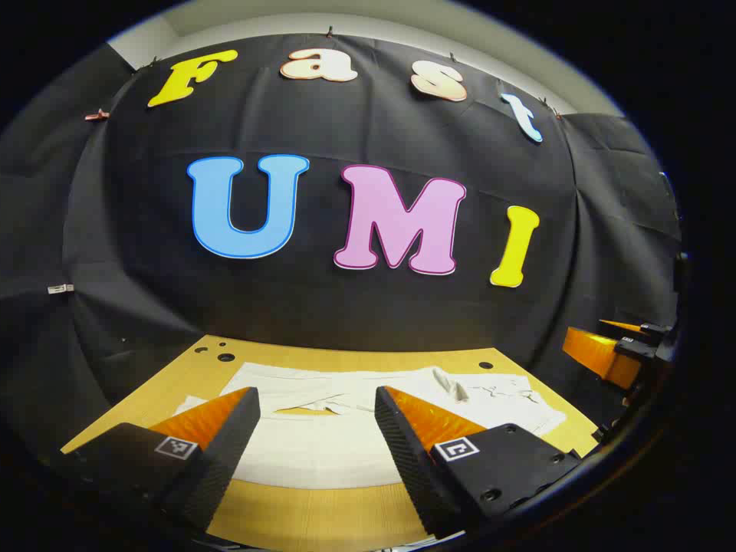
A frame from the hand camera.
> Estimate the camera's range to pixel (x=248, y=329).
69.4 cm.
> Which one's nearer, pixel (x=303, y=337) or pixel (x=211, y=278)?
Pretty sure it's pixel (x=211, y=278).
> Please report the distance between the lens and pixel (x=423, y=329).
76.4 cm or so.
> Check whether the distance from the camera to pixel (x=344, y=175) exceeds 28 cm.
Yep.
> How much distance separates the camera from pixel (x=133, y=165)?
42.1 cm, roughly.
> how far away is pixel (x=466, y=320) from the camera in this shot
Its depth is about 78.0 cm.
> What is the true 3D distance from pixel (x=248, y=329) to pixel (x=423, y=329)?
Around 56.4 cm.
